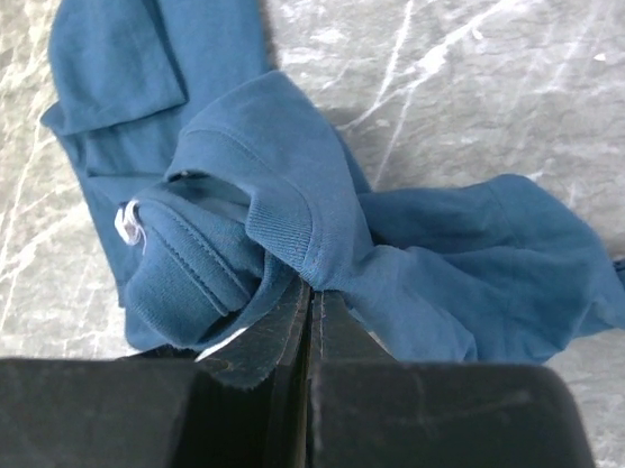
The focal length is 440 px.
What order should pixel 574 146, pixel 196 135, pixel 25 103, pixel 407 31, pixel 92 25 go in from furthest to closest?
pixel 25 103 → pixel 92 25 → pixel 407 31 → pixel 574 146 → pixel 196 135

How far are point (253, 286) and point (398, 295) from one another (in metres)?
0.050

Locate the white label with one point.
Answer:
[128,223]

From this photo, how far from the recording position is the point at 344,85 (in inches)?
12.45

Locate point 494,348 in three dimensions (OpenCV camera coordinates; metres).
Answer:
(0.104, 0.065, 0.248)

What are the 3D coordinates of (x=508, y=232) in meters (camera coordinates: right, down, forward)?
(0.117, -0.001, 0.259)

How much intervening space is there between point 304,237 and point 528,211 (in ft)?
0.583

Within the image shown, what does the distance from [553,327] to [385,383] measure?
25.6 cm

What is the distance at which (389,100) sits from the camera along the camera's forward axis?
307 millimetres

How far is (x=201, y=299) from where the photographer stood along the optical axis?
15.1cm

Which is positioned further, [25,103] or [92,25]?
[25,103]

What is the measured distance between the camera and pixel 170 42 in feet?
1.130

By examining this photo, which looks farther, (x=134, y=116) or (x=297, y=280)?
(x=134, y=116)

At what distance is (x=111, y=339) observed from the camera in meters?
0.384

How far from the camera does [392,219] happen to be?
0.933 feet

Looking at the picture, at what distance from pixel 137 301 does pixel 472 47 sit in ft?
0.861

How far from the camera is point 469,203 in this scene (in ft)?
0.872

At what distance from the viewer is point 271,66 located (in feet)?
1.090
